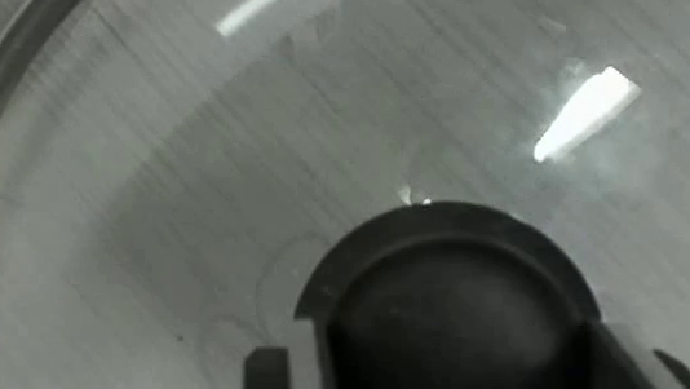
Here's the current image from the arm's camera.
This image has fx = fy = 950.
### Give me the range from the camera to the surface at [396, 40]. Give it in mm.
230mm

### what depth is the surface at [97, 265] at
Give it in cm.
23.2cm

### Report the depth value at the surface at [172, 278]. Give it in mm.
231mm

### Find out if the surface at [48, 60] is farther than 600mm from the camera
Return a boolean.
False

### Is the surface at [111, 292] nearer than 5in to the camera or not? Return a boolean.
False

